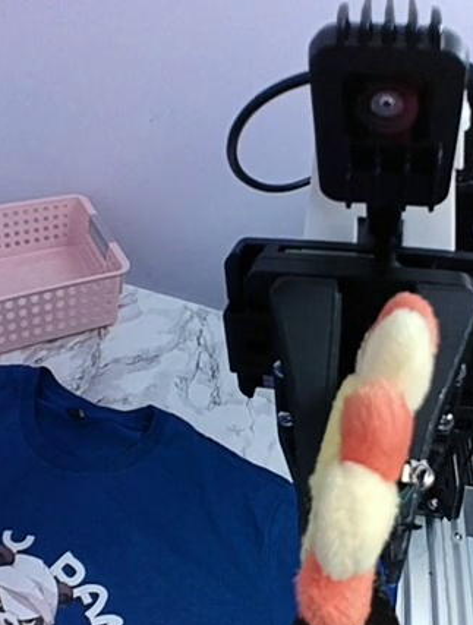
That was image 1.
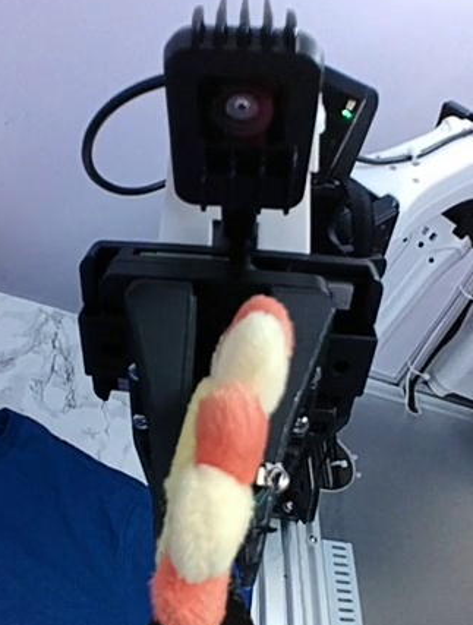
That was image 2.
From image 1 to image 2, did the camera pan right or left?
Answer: right
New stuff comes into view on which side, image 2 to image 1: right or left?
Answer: left
